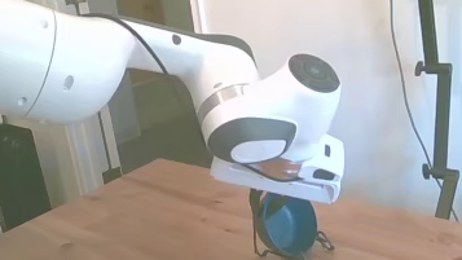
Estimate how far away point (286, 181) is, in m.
0.76
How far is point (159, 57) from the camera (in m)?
0.62
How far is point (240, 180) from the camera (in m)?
0.77
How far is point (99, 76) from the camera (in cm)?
47.3
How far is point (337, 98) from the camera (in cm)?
62.0
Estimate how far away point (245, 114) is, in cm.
59.2
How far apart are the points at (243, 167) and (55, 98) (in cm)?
36.0
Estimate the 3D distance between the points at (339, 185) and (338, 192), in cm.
1.8
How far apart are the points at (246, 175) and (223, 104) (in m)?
0.19
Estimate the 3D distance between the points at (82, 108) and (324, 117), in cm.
29.3
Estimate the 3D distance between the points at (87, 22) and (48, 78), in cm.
7.7
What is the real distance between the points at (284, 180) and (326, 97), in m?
0.20
